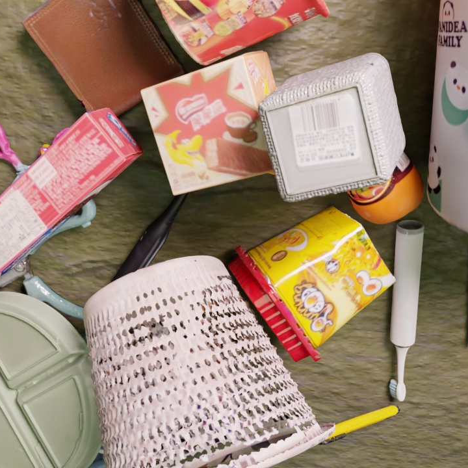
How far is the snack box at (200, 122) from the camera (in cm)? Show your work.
Endpoints: (149, 122), (276, 87)
True size ≈ 11.2 cm
Size in the image = sqrt((276 - 149)^2 + (122 - 87)^2) = 132 px
Focal length ≈ 600 px
Distance = focal length * true size / size in the image = 600 * 11.2 / 132 = 50.9 cm
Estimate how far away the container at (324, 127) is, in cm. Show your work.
Endpoints: (266, 142), (399, 110)
True size ≈ 10.5 cm
Size in the image = sqrt((399 - 266)^2 + (142 - 110)^2) = 137 px
Distance = focal length * true size / size in the image = 600 * 10.5 / 137 = 46.0 cm
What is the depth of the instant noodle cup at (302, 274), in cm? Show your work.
Endpoints: (238, 247), (318, 359)
True size ≈ 13.8 cm
Size in the image = sqrt((318 - 238)^2 + (359 - 247)^2) = 138 px
Distance = focal length * true size / size in the image = 600 * 13.8 / 138 = 60.0 cm
